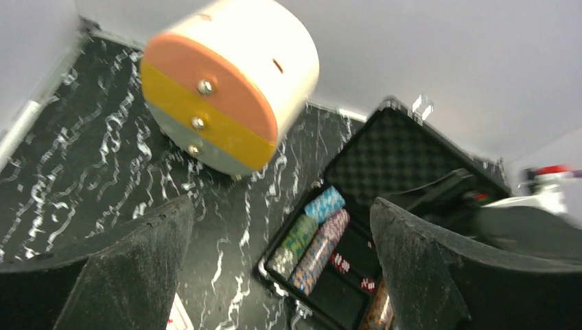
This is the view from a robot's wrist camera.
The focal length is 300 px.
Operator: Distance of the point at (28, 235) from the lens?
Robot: In this image, the depth of the point at (28, 235) is roughly 411 millimeters.
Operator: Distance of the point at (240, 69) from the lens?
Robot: In this image, the depth of the point at (240, 69) is roughly 355 millimeters.
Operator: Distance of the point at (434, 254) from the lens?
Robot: In this image, the depth of the point at (434, 254) is roughly 86 millimeters.
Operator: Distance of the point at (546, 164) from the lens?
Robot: In this image, the depth of the point at (546, 164) is roughly 801 millimeters.
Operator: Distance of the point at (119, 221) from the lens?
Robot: In this image, the depth of the point at (119, 221) is roughly 460 millimeters.
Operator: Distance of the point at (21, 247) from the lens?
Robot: In this image, the depth of the point at (21, 247) is roughly 402 millimeters.
